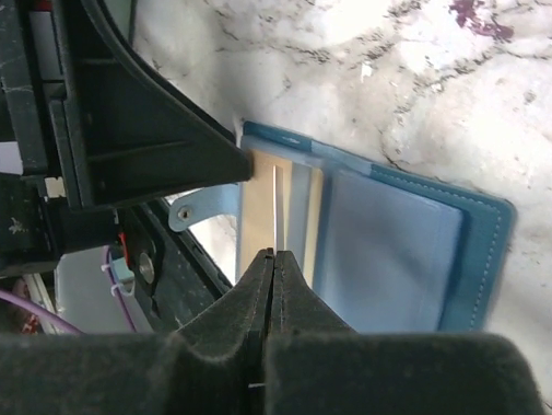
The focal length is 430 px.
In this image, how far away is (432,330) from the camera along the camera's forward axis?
0.163 meters

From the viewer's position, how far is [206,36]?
0.906 ft

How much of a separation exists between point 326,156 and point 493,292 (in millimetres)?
94

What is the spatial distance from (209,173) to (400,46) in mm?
107

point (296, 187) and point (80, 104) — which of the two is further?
point (296, 187)

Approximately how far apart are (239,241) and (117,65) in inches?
4.64

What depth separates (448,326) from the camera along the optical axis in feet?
0.533

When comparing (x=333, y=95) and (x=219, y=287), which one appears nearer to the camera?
(x=333, y=95)

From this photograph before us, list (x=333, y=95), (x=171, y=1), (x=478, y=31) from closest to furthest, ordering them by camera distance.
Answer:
(x=478, y=31)
(x=333, y=95)
(x=171, y=1)

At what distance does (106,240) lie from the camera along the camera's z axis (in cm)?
44.4

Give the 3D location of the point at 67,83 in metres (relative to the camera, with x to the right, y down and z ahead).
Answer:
(-0.082, -0.048, 0.170)

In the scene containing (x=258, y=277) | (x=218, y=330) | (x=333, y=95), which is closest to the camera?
(x=218, y=330)

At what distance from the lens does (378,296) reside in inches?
7.07

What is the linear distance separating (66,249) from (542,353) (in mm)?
401

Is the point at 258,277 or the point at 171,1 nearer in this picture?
the point at 258,277

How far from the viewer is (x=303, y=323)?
0.277ft

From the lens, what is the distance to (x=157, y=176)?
20.7 cm

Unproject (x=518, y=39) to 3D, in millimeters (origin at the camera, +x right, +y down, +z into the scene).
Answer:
(77, -53, 130)

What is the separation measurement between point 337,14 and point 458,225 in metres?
0.106

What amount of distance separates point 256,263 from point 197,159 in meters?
0.095

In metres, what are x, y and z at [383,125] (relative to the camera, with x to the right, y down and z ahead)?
(0.045, -0.034, 0.178)

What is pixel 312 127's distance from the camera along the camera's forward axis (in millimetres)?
212

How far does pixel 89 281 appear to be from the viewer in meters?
0.637
